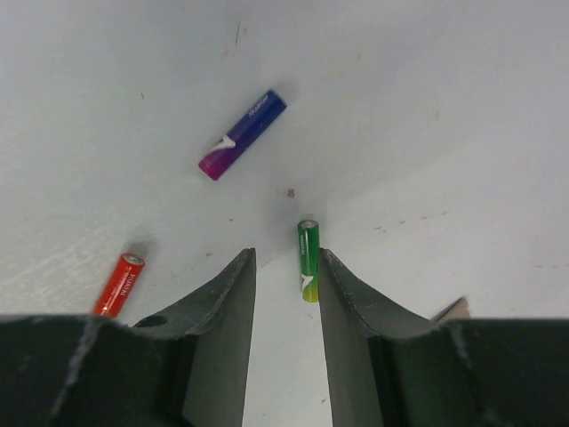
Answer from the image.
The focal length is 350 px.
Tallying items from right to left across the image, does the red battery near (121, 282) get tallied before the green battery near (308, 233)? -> no
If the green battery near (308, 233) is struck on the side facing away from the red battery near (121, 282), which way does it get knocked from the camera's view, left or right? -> left
